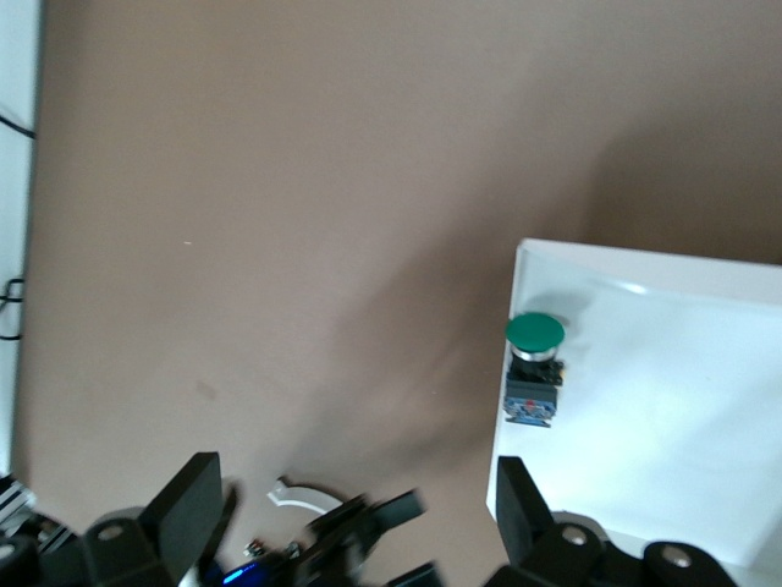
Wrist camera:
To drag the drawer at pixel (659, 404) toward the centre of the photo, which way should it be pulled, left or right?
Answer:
left
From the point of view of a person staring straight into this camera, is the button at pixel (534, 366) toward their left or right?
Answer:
left
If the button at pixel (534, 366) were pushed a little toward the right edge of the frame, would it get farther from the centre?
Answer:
yes
